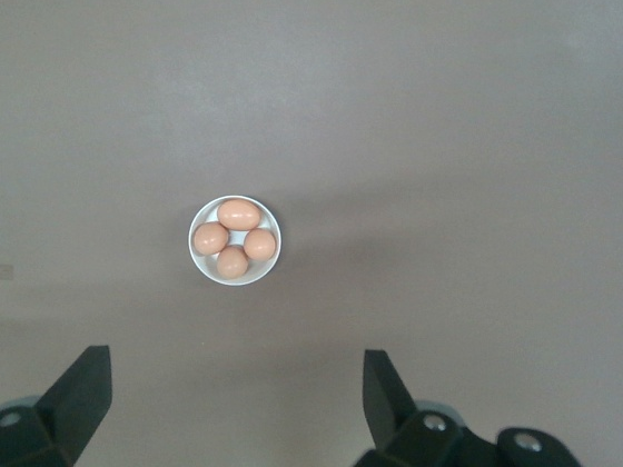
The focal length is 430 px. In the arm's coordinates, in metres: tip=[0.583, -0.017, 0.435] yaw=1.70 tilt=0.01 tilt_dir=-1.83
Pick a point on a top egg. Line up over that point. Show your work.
Top egg: pixel (238, 214)
Going straight down, the gripper lands at: (262, 213)
Error right in the picture ~ -0.030 m
Error up in the picture ~ 0.001 m
Picture right, in the arm's axes = (cos(yaw), sin(yaw)) = (cos(1.70), sin(1.70)) = (-0.129, 0.992)
Picture up, in the arm's axes = (-sin(yaw), cos(yaw)) = (-0.992, -0.129)
Move = error right * picture right + error up * picture up = -0.030 * (-0.129, 0.992) + 0.001 * (-0.992, -0.129) = (0.003, -0.030) m
Target = tip + move = (0.583, -0.017) + (0.003, -0.030) = (0.586, -0.047) m
Distance to move = sqrt(0.003**2 + (-0.030)**2) = 0.030 m
Already lined up (within 0.02 m)? 0.030 >= 0.02, so no
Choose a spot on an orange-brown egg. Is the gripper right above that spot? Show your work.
Orange-brown egg: pixel (234, 264)
Going straight down, the gripper lands at: (262, 213)
Error right in the picture ~ -0.036 m
Error up in the picture ~ -0.063 m
Picture right, in the arm's axes = (cos(yaw), sin(yaw)) = (cos(1.70), sin(1.70)) = (-0.129, 0.992)
Picture up, in the arm's axes = (-sin(yaw), cos(yaw)) = (-0.992, -0.129)
Move = error right * picture right + error up * picture up = -0.036 * (-0.129, 0.992) + (-0.063) * (-0.992, -0.129) = (0.067, -0.028) m
Target = tip + move = (0.583, -0.017) + (0.067, -0.028) = (0.650, -0.045) m
Distance to move = sqrt(0.067**2 + (-0.028)**2) = 0.073 m
Lined up (within 0.02 m)? 0.073 >= 0.02, so no
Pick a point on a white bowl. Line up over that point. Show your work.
White bowl: pixel (206, 264)
Going straight down, the gripper lands at: (262, 213)
Error right in the picture ~ -0.074 m
Error up in the picture ~ -0.067 m
Picture right, in the arm's axes = (cos(yaw), sin(yaw)) = (cos(1.70), sin(1.70)) = (-0.129, 0.992)
Picture up, in the arm's axes = (-sin(yaw), cos(yaw)) = (-0.992, -0.129)
Move = error right * picture right + error up * picture up = -0.074 * (-0.129, 0.992) + (-0.067) * (-0.992, -0.129) = (0.076, -0.065) m
Target = tip + move = (0.583, -0.017) + (0.076, -0.065) = (0.659, -0.082) m
Distance to move = sqrt(0.076**2 + (-0.065)**2) = 0.100 m
Already lined up (within 0.02 m)? 0.100 >= 0.02, so no
